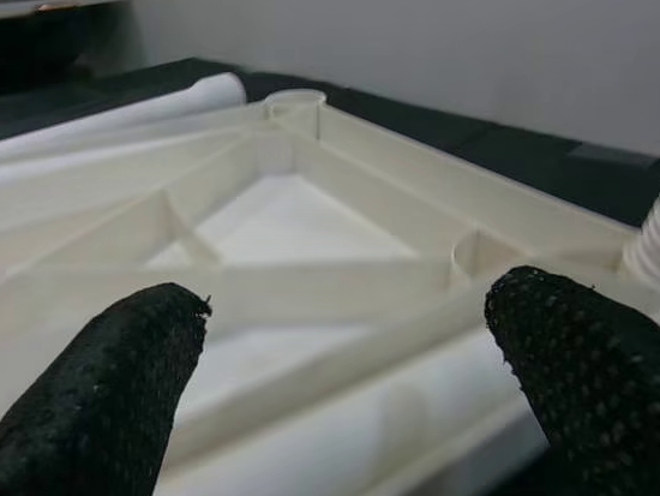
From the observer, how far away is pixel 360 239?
260 mm

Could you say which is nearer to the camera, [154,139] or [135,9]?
[154,139]

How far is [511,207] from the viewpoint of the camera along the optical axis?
23.2 centimetres

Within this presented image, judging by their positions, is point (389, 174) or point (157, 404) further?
point (389, 174)

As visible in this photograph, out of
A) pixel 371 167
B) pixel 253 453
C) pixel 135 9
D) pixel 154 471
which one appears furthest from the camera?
pixel 135 9

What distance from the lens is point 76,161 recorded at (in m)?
0.28

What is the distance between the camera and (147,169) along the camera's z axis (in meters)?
0.30

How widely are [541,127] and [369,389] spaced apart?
38.8 centimetres

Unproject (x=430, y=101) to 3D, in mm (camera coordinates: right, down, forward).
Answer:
(101, -149, 497)

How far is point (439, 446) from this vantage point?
115 millimetres

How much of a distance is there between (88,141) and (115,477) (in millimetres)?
293

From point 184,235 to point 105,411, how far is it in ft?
0.65

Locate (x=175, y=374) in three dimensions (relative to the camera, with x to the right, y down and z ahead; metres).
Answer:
(-0.027, 0.022, 0.083)

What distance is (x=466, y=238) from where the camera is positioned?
217 mm

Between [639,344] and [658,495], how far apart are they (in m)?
0.02

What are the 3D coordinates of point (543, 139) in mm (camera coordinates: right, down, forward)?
(176, -89, 407)

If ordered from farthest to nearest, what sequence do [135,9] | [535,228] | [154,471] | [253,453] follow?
[135,9]
[535,228]
[253,453]
[154,471]

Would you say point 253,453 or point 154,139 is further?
point 154,139

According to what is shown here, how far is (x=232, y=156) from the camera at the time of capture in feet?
0.99

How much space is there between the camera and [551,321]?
8.2 centimetres

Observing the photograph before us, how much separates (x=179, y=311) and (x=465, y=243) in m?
0.15

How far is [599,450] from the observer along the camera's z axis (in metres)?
0.07

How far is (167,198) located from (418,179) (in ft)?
0.45
